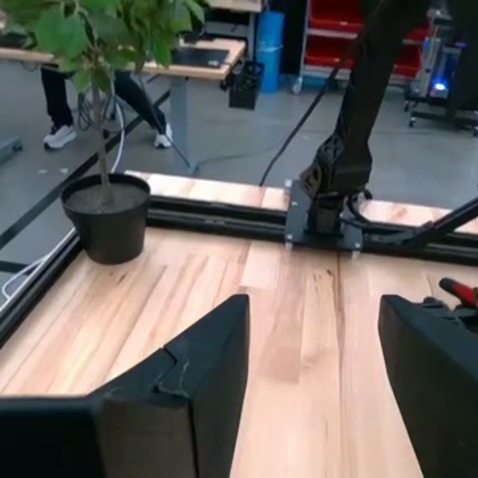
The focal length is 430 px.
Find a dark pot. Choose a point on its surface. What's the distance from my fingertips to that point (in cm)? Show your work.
Where the fingertips would meet: pixel (318, 318), depth ≈ 11.0 cm
Dark pot: pixel (108, 225), depth ≈ 57.7 cm
Forward = object depth − fingertip depth = 57.7 − 11.0 = 46.7 cm
Right of the fingertips ≈ -23.9 cm
Down from the fingertips ≈ -4.3 cm
Distance = √(forward² + right² + down²) = √(46.7² + (-23.9)² + (-4.3)²) = 52.6 cm
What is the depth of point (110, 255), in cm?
61.5
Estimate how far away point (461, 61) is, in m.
3.735
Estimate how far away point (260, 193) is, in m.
0.833
